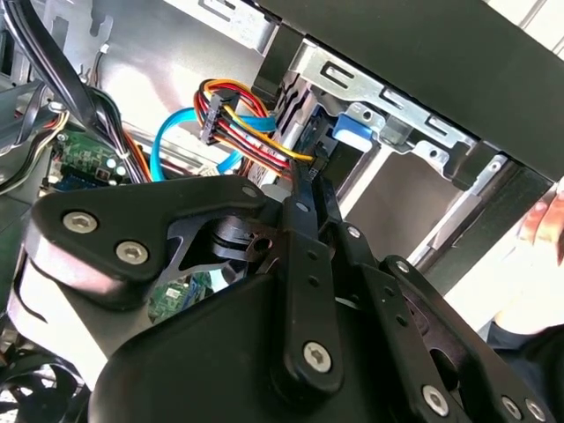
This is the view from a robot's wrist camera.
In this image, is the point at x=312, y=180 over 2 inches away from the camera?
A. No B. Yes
B. Yes

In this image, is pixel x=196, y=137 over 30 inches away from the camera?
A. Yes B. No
B. No

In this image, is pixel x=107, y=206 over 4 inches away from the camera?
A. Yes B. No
B. No

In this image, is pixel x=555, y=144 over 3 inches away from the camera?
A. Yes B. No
A. Yes

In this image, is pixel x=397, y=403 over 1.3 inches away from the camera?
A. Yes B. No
A. Yes

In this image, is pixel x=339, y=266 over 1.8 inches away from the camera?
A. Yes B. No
A. Yes

